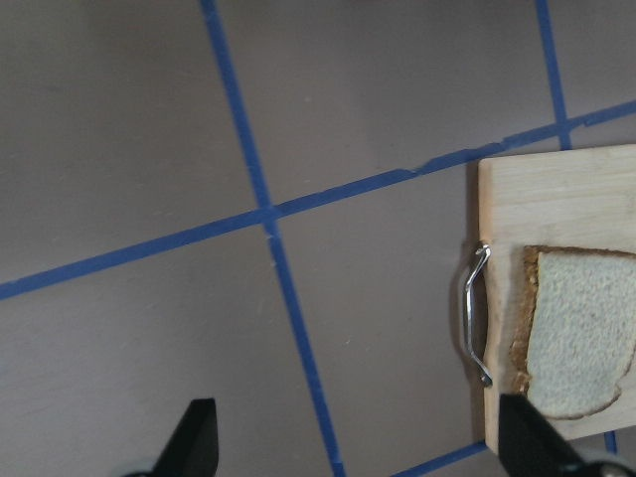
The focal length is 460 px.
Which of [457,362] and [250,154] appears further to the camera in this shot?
[457,362]

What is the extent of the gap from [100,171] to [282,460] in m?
0.25

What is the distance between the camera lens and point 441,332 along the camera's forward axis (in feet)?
1.20

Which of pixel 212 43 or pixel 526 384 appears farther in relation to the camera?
pixel 526 384

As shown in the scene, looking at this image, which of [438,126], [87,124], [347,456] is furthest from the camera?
[347,456]

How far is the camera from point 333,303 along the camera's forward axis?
1.136ft

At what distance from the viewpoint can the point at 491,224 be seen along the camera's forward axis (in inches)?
13.63

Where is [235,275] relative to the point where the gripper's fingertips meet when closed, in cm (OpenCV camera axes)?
(-7.2, -3.1, 16.9)

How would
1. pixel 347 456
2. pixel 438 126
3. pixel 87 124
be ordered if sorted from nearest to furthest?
pixel 87 124, pixel 438 126, pixel 347 456

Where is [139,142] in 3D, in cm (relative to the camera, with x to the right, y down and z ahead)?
(-11.9, -6.3, 30.5)

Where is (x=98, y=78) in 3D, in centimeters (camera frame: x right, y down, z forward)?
(-14.1, -10.3, 29.5)

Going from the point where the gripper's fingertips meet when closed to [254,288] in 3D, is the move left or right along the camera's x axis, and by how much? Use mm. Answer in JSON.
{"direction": "left", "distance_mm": 59}

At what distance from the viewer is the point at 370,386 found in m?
0.36

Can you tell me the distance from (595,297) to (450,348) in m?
0.12

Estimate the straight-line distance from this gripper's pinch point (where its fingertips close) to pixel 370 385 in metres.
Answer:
0.21

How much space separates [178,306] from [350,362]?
0.14 meters

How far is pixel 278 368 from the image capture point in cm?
34.6

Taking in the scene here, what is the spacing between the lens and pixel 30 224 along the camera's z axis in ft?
0.98

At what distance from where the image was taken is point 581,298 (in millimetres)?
355

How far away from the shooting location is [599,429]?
0.39 meters

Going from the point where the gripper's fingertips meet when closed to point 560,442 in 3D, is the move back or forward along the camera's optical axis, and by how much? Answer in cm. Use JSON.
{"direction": "back", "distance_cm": 4.6}

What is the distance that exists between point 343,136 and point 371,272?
0.10 meters

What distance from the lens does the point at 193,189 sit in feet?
1.03

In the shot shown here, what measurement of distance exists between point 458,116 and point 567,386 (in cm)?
22.9

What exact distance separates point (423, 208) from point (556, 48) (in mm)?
158

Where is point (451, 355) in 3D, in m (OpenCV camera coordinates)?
(0.106, 0.094, 0.371)

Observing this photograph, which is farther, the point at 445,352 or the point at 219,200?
the point at 445,352
